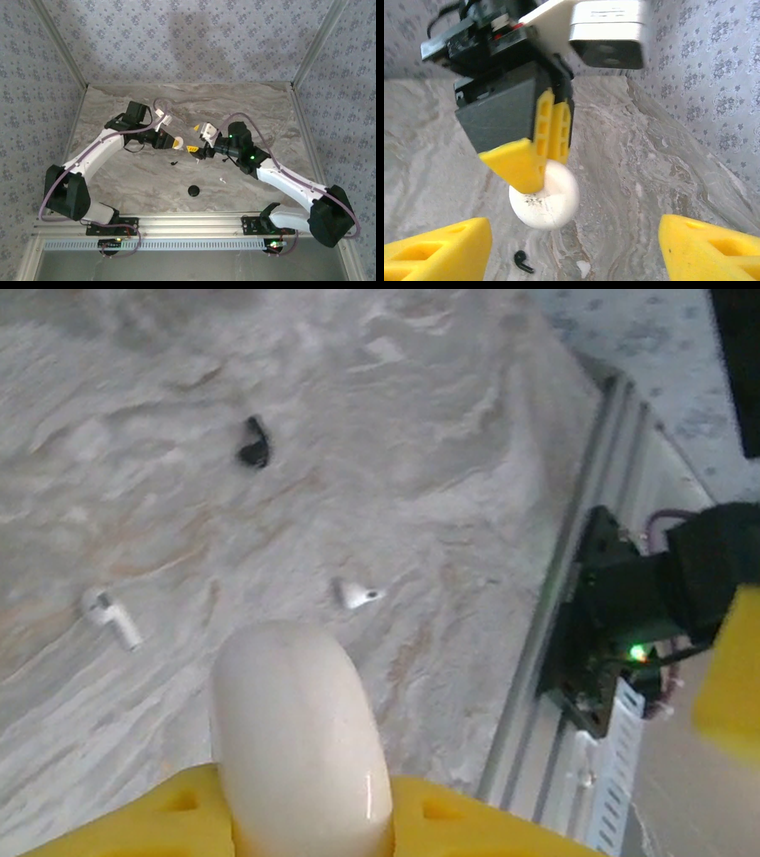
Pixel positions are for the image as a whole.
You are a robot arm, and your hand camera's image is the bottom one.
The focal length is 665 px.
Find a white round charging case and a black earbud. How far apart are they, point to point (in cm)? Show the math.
White round charging case: at (296, 721), depth ≈ 7.6 cm
Black earbud: at (254, 448), depth ≈ 34.6 cm
Difference in the image plane ≈ 8.5 cm
Depth difference = 34.6 − 7.6 = 27.0 cm
Straight-line distance = √(difference in the image plane² + depth difference²) = √(8.5² + 27.0²) = 28.3 cm
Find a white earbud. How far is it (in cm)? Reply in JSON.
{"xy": [110, 616], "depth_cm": 28.0}
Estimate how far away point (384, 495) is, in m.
0.409
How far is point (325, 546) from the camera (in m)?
0.368
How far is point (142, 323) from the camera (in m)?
0.336
